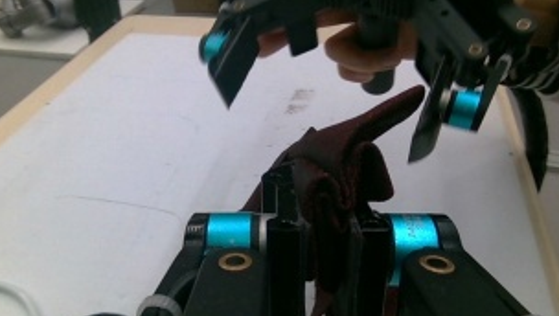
How far apart, point to point, are the point at (388, 289) and the cloth near (342, 168)? Tell me briefly.

My estimate is 1.2 inches.

camera to the point at (37, 30) longer than camera to the point at (469, 21)? Yes or no?

Yes

Of the point at (122, 311) and the cloth near (342, 168), is the latter farther from the camera? Yes or no?

No

